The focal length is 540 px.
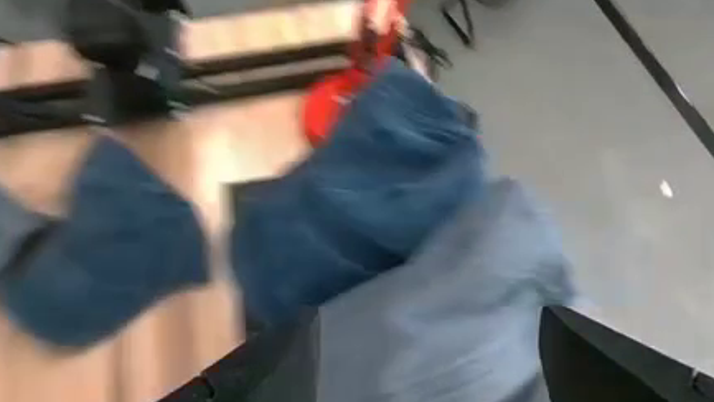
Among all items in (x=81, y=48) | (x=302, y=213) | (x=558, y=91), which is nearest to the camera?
(x=302, y=213)

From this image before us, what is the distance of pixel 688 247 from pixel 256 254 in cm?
165.3

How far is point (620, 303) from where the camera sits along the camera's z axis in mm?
1505

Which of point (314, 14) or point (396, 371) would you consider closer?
point (396, 371)

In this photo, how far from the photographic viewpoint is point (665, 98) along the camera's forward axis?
2009mm

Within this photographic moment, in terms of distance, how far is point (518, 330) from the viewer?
28.0cm

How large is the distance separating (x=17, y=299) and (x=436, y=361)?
18.80 inches

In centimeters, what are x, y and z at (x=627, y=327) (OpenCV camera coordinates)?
(77.1, 35.9, 146.3)

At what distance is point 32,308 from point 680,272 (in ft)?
5.457

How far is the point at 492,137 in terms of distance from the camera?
1.882m

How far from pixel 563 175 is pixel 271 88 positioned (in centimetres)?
130.0

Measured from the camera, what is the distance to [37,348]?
0.559m

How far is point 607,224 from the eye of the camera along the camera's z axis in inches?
65.62

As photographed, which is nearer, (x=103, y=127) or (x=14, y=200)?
(x=14, y=200)

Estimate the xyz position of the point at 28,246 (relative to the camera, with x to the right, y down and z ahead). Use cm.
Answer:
(-35.4, 5.0, 59.4)

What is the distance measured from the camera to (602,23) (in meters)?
2.262

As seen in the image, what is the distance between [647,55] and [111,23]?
2.143m

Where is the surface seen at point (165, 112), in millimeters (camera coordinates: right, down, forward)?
(-258, -119, 750)

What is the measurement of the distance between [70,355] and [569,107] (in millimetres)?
1857

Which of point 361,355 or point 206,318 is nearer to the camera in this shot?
point 361,355

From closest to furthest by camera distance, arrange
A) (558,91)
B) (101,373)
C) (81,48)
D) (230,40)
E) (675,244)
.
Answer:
(101,373), (81,48), (230,40), (675,244), (558,91)

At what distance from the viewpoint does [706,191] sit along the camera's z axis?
174.9 centimetres

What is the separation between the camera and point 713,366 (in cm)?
139.1
